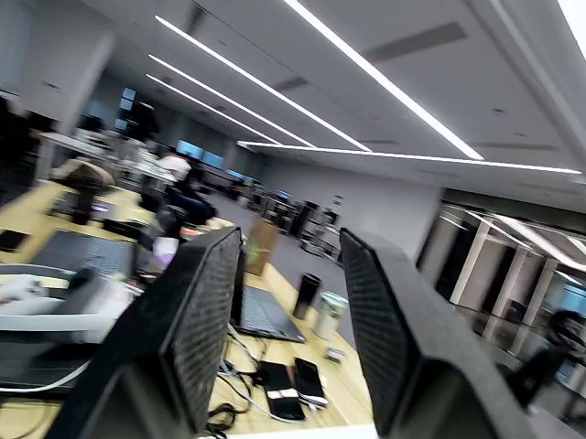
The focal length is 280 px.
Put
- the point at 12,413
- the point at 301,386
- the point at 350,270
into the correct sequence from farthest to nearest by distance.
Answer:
the point at 301,386
the point at 12,413
the point at 350,270

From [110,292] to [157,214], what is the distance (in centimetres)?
57.8

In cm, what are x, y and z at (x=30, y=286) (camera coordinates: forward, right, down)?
(53.7, -50.7, 11.8)

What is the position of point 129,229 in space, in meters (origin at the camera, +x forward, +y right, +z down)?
(1.198, -0.695, 0.011)

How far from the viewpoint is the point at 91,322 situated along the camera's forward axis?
0.486 metres

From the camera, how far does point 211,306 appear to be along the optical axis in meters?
0.071

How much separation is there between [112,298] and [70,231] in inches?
25.73

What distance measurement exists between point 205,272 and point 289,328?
37.10 inches

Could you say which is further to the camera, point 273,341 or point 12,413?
point 273,341

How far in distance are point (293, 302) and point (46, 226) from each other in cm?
96.6

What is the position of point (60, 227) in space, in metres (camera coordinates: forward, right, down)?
(1.011, -0.838, 0.004)

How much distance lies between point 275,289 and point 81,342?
2.850 ft

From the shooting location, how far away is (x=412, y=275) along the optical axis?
0.068 m

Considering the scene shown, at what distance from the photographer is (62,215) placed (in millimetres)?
1121

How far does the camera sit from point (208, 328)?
7.0 cm

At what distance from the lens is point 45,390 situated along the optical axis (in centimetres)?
41.1

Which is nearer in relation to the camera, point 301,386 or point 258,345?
point 301,386

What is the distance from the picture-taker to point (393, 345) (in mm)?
60

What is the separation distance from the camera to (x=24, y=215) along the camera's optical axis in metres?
0.981

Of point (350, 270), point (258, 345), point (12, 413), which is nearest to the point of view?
point (350, 270)

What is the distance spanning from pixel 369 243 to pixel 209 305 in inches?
1.82

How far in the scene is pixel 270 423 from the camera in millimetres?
552

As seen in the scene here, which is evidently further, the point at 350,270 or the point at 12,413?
the point at 12,413
